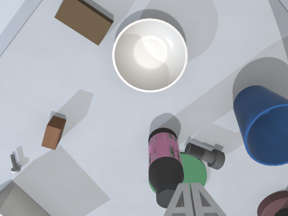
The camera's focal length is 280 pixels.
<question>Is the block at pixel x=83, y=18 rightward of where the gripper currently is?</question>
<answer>No.</answer>
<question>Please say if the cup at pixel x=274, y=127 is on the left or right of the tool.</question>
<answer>right</answer>
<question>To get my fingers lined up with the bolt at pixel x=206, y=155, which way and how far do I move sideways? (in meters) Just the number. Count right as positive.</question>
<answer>+0.059</answer>
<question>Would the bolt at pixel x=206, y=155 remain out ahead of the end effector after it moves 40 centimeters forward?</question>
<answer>No.</answer>
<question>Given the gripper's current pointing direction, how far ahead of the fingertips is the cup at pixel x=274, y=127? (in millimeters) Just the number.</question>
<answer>271</answer>
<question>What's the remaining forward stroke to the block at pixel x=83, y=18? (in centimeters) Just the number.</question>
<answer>26.7</answer>
